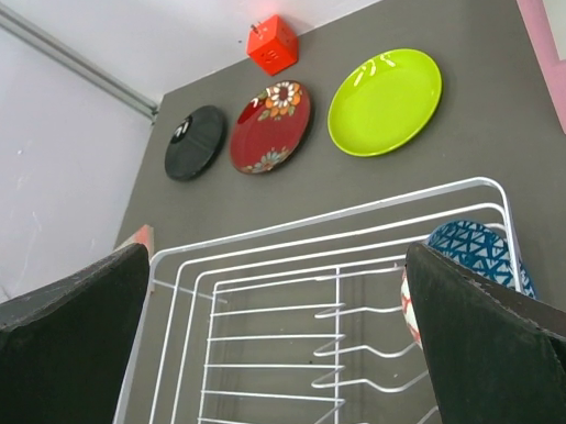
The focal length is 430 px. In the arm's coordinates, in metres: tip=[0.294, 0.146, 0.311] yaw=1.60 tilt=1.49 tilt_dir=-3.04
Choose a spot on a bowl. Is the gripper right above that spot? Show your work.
Bowl: at (475, 254)
Going straight down, the gripper lands at: (505, 381)
Gap right in the image ≈ 0.014 m (as if seen from straight overhead; perspective puts the point's pixel left of the landing spot)
Gap up in the image ≈ 0.086 m
Image right, in the arm's axes = (cos(yaw), sin(yaw)) = (cos(1.60), sin(1.60)) = (-0.029, 1.000)
Image up, in the arm's axes = (-sin(yaw), cos(yaw)) = (-1.000, -0.029)
Move = gap right * image right + gap up * image up = 0.014 * (-0.029, 1.000) + 0.086 * (-1.000, -0.029) = (-0.086, 0.012) m
New position = tip + move = (0.294, 0.146) + (-0.086, 0.012) = (0.208, 0.158) m
Distance to move = sqrt((-0.086)^2 + 0.012^2) = 0.087 m
Lined up (within 0.02 m)? 0.087 >= 0.02, so no
